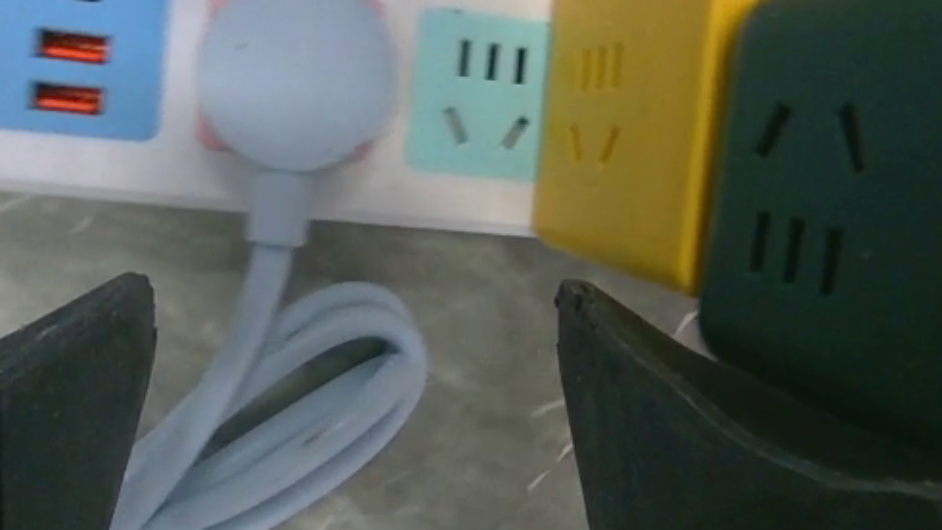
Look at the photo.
1. Is it true that the yellow cube adapter at <653, 4> is anywhere but the right half of the image?
no
2. Which side edge of the image is the yellow cube adapter at <653, 4> not close to, right or left?
left
